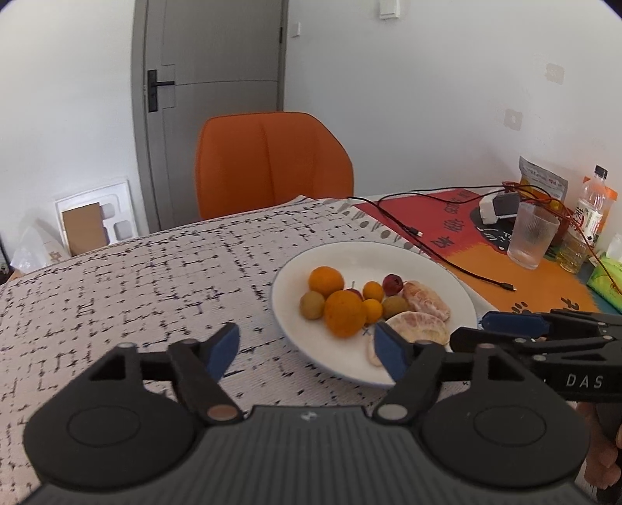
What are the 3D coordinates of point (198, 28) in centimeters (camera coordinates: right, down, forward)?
(-58.7, -123.4, 108.8)

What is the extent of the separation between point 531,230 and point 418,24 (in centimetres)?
82.8

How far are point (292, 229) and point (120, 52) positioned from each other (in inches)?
57.34

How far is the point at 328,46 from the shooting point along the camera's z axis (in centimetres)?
111.5

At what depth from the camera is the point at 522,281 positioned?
1.239ft

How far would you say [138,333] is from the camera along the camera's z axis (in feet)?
0.82

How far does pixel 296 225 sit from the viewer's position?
456 millimetres

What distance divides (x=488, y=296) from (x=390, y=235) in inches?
7.03

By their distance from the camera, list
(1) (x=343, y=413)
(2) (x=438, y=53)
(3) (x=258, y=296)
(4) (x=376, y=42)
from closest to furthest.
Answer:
(1) (x=343, y=413) → (3) (x=258, y=296) → (2) (x=438, y=53) → (4) (x=376, y=42)

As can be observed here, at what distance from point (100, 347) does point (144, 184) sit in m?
1.44

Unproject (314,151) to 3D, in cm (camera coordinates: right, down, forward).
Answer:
(1.7, -31.8, 81.5)

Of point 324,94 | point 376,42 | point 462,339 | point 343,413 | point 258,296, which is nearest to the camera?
point 343,413

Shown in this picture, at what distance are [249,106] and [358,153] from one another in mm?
767

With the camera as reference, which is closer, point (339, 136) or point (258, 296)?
point (258, 296)

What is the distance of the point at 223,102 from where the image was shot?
4.594 feet

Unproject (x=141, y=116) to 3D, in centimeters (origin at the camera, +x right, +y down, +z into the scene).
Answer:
(-87.3, -74.9, 119.4)

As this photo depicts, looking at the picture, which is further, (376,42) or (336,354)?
(376,42)

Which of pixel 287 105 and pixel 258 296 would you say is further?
pixel 287 105

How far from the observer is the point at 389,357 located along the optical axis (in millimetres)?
119

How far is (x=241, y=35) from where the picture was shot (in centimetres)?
123.1

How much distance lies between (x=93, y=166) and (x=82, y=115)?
29.2 cm

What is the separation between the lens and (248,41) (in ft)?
4.18

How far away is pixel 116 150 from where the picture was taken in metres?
1.21
